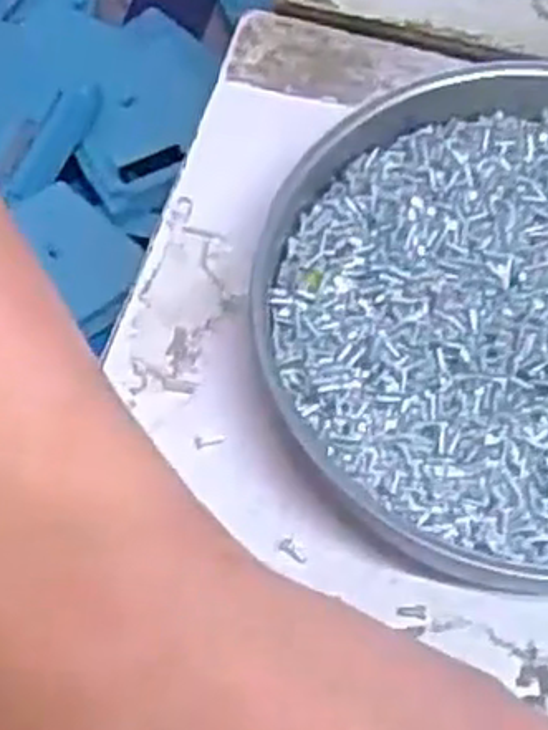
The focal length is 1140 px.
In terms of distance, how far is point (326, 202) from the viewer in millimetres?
295

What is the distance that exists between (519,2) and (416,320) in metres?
0.112

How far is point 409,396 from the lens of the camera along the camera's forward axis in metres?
0.275

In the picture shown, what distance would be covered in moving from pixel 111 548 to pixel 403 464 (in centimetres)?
12.4

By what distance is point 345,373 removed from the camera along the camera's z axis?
276 mm

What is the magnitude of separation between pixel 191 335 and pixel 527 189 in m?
0.095

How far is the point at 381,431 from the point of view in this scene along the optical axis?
0.882ft

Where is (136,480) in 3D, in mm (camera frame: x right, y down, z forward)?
(-20, 17, 165)

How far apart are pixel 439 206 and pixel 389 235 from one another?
1.6 cm

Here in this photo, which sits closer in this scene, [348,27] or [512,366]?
[512,366]

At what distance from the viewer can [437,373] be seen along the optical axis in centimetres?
27.9

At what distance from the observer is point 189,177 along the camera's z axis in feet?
1.034

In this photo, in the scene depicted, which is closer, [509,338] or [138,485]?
[138,485]

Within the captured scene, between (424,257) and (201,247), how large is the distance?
0.194ft

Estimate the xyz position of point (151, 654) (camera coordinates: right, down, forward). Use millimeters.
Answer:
(-16, 37, 142)

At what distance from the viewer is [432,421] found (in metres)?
0.273

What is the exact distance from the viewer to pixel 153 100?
1038mm

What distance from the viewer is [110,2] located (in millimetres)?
1240

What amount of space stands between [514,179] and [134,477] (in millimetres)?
172

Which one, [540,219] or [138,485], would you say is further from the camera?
[540,219]

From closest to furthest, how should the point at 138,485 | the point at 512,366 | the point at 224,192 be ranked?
1. the point at 138,485
2. the point at 512,366
3. the point at 224,192

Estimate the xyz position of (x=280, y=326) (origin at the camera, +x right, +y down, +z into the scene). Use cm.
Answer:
(0.2, -0.9, 28.1)

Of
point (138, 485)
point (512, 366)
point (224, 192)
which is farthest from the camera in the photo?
point (224, 192)
